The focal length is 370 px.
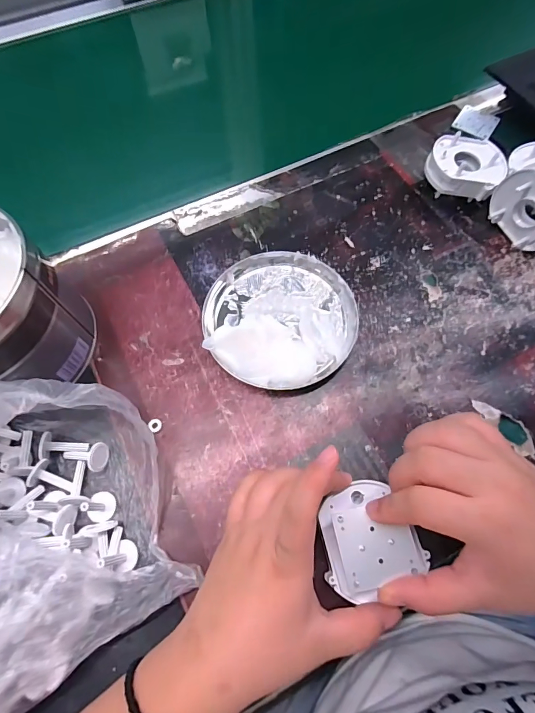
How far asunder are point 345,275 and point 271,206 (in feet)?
0.36

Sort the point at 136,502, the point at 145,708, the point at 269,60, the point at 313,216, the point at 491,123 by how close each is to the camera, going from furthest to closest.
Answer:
the point at 269,60 → the point at 491,123 → the point at 313,216 → the point at 136,502 → the point at 145,708

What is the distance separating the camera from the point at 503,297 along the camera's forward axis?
332 millimetres

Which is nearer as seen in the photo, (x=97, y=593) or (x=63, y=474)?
(x=97, y=593)

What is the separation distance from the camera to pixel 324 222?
0.37 meters

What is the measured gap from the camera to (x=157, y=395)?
0.30 m

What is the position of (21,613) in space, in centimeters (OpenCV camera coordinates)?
(-14.8, 15.5, 22.5)

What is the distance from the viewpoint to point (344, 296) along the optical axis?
331 mm

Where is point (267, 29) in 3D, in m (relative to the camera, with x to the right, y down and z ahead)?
(-0.001, -0.596, 0.683)

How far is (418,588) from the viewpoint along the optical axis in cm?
20.0

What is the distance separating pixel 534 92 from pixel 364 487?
0.44 metres

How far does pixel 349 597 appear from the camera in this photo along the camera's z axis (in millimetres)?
223

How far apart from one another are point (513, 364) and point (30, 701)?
0.40m

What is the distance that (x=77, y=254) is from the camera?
1.190 feet

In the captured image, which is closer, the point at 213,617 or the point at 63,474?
the point at 213,617

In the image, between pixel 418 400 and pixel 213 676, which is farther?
pixel 418 400

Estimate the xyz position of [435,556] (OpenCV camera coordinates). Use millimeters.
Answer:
(103, 122, 229)

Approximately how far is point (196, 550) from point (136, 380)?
138mm

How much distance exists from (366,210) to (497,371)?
19.5cm

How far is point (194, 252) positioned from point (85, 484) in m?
0.22

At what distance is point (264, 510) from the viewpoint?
0.22 metres

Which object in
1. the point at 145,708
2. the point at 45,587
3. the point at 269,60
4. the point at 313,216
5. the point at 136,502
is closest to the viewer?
the point at 145,708

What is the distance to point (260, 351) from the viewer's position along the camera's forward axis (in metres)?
0.29
